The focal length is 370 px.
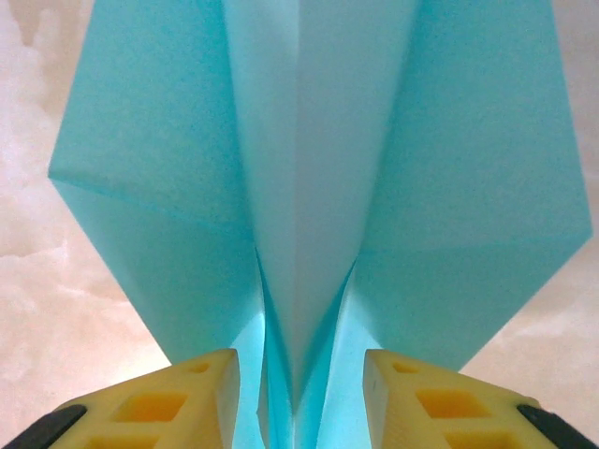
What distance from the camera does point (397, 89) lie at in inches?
3.50

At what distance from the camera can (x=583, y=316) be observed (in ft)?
0.355

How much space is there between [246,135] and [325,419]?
0.078 metres

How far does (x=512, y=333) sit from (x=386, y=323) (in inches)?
1.89

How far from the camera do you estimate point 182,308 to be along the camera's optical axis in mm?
87

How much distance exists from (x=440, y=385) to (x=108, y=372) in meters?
0.104

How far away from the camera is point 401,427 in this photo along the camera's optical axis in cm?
6.4

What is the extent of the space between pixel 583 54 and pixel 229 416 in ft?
0.412

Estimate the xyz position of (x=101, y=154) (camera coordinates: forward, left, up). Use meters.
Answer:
(0.082, 0.044, 0.016)

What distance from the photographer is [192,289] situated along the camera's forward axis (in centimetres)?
8.6

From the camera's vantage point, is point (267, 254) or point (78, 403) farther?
point (267, 254)

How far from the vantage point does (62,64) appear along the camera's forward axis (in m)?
0.101

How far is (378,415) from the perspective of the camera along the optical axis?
79 mm

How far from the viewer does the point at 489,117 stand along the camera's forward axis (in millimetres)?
92

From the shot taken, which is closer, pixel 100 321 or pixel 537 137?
pixel 537 137

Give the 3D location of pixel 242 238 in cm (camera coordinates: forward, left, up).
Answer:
(8.7, 1.3, -0.2)

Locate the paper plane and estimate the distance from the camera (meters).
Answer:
[309,168], 0.081 meters

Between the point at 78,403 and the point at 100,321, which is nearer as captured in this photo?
the point at 78,403
